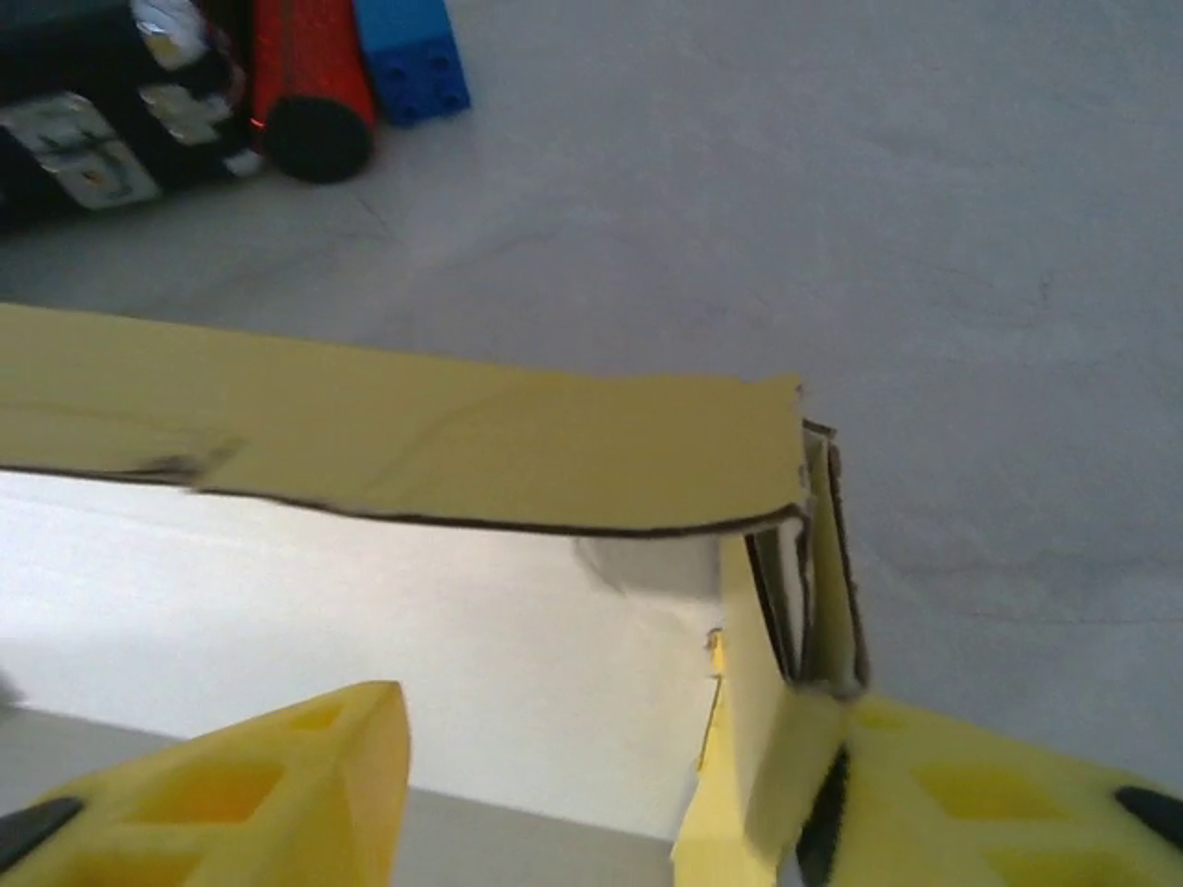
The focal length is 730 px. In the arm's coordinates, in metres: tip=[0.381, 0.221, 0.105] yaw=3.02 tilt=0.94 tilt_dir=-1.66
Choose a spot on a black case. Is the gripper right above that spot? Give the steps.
Black case: pixel (104, 128)
Going straight down, the gripper lands at: (611, 763)
Gap right in the image ≈ -0.154 m
Gap up in the image ≈ 0.183 m
Image right, in the arm's axes = (cos(yaw), sin(yaw)) = (cos(3.02), sin(3.02)) = (-0.993, 0.121)
Image up, in the arm's axes = (-sin(yaw), cos(yaw)) = (-0.121, -0.993)
Move = gap right × image right + gap up × image up = -0.154 × (-0.993, 0.121) + 0.183 × (-0.121, -0.993) = (0.131, -0.200) m
Goal = tip + move = (0.381, 0.221) + (0.131, -0.200) = (0.512, 0.021) m
Distance to move = √(0.131² + (-0.200)²) = 0.239 m
Lined up (within 0.02 m)? 0.239 ≥ 0.02, so no
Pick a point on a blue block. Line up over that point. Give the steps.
Blue block: pixel (409, 45)
Going straight down, the gripper lands at: (611, 763)
Gap right in the image ≈ -0.063 m
Gap up in the image ≈ 0.225 m
Image right, in the arm's axes = (cos(yaw), sin(yaw)) = (cos(3.02), sin(3.02)) = (-0.993, 0.121)
Image up, in the arm's axes = (-sin(yaw), cos(yaw)) = (-0.121, -0.993)
Move = gap right × image right + gap up × image up = -0.063 × (-0.993, 0.121) + 0.225 × (-0.121, -0.993) = (0.035, -0.231) m
Goal = tip + move = (0.381, 0.221) + (0.035, -0.231) = (0.416, -0.010) m
Distance to move = √(0.035² + (-0.231)²) = 0.234 m
Lined up to begin with (within 0.02 m)? 0.234 ≥ 0.02, so no
